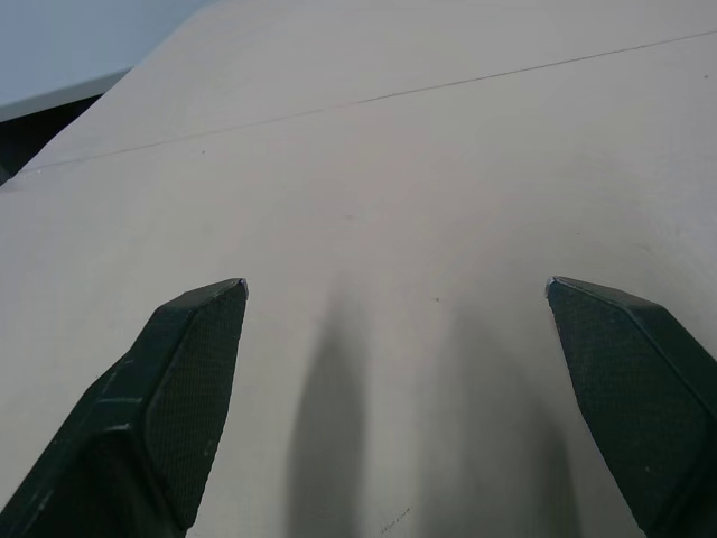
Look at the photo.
1. Check which of the spot at x=403, y=483 and the spot at x=550, y=233 is farther from the camera.
The spot at x=550, y=233
2. Check which of the spot at x=448, y=428 and the spot at x=337, y=271 is farther from the camera.
The spot at x=337, y=271
3. Check which of the spot at x=578, y=411 and the spot at x=309, y=334 is farther from the camera.
The spot at x=309, y=334
4. Please verify whether the lens is less than 8.8cm from the spot at x=687, y=285.
No
